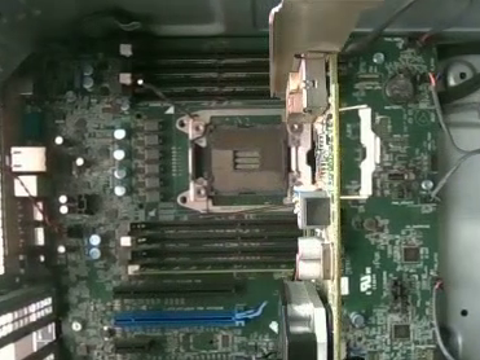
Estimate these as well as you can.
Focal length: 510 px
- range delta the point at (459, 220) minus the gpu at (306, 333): 254 mm
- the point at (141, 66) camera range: 388 mm
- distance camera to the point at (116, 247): 386 mm
